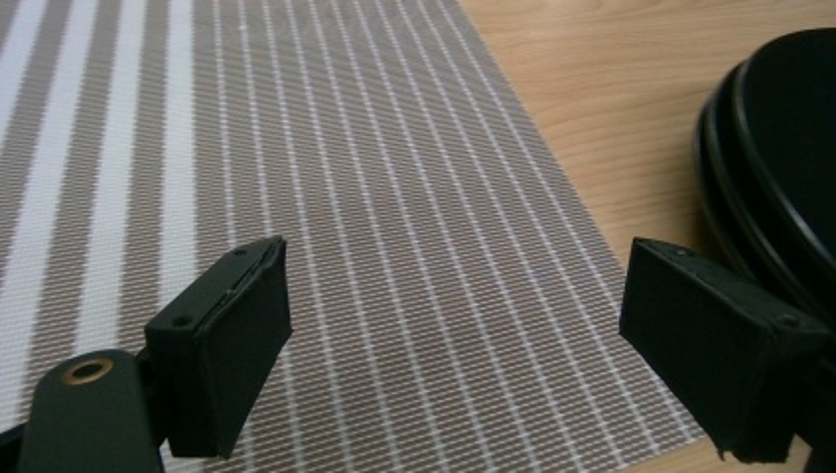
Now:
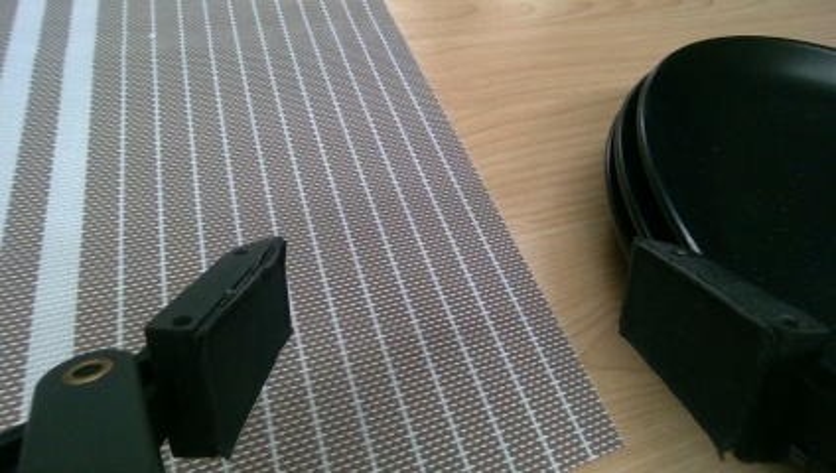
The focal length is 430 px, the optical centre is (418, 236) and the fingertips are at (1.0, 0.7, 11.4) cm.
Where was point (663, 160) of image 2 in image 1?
[772, 150]
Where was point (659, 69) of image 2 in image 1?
[754, 61]
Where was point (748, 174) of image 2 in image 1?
out of view
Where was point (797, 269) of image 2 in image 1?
out of view
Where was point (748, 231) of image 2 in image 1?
out of view
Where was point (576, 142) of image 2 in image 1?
[655, 136]
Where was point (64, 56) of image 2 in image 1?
[167, 47]
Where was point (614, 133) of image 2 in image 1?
[703, 124]
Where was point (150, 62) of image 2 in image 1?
[243, 51]
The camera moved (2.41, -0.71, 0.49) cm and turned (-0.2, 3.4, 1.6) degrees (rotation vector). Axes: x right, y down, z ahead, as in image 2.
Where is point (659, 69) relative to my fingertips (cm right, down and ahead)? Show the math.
In image 1: (754, 61)
Lens distortion: small
With the camera's turn undone = (754, 61) rotated by (0.2, -3.4, -1.6) degrees = (710, 58)
Shift in x = 710 − 659 = 51 px
Pixels from centre = 710 − 418 = 292 px
Depth = (focal length × move right − pixels from centre × move ahead) / shift = (430 × 2.41 − 292 × 0.49) / 51 = (1036.3 − 143.08) / 51 = 893.22 / 51 = 17.5 cm
Right of the camera = (x − centre x) × depth / focal length = (659 − 418) × 17.5 / 430 = 9.8 cm
Down from the camera = (y − centre y) × depth / focal length = (69 − 236) × 17.5 / 430 = -6.8 cm
Offset = (right, down, depth) − fingertips = (9.8, -6.8, 17.5) − (1.0, 0.7, 11.4) = (8.8, -7.5, 6.1) cm
Between the fingers? no
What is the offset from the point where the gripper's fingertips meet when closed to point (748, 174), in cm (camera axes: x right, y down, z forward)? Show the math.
In image 1: out of view, so can't triangulate
Depth by eye ≈ 17.8 cm
Right of the camera = (x − centre x) × depth / focal length = (748 − 418) × 17.8 / 430 = 13.7 cm
Down from the camera = (y − centre y) × depth / focal length = (174 − 236) × 17.8 / 430 = -2.6 cm
Offset = (right, down, depth) − fingertips = (13.7, -2.6, 17.8) − (1.0, 0.7, 11.4) = (12.7, -3.3, 6.4) cm
Between the fingers? no
